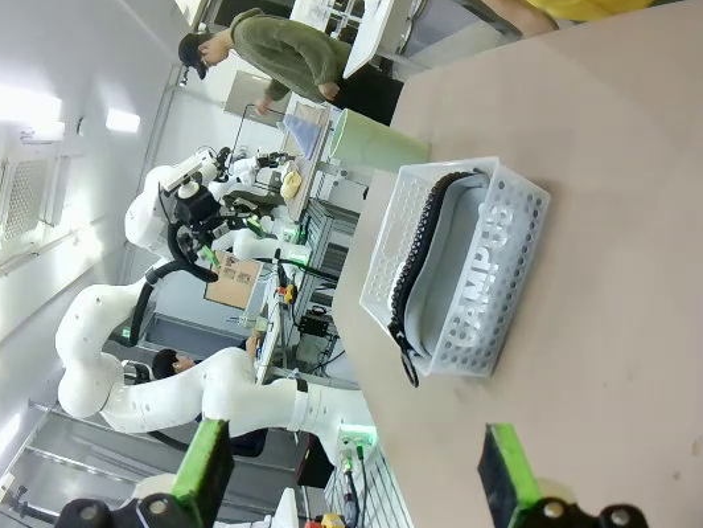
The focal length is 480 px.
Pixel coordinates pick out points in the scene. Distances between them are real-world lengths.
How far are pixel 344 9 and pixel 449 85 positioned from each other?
3.588 meters

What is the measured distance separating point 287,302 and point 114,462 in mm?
1680

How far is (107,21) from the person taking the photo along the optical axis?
2.706 meters

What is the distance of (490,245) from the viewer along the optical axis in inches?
16.34

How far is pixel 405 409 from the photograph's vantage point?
61.8cm

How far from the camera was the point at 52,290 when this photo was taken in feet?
9.967

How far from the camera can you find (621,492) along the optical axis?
0.844ft

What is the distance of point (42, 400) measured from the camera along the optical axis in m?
2.937

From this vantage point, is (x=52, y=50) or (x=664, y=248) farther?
(x=52, y=50)

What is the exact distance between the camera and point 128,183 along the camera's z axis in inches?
167.00

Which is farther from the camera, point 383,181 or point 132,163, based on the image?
point 132,163

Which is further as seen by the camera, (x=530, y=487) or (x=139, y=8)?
(x=139, y=8)

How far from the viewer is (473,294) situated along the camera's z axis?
1.393ft

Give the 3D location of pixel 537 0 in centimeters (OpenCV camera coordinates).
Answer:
(24.8, -34.8, 53.5)

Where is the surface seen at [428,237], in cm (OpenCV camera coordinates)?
(7.5, -2.6, 45.8)

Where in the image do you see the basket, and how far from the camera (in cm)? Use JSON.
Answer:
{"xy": [485, 327], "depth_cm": 43.9}

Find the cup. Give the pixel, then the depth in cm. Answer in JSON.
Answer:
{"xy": [373, 135], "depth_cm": 75.0}

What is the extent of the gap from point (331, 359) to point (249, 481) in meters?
1.157

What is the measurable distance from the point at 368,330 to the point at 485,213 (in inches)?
18.84
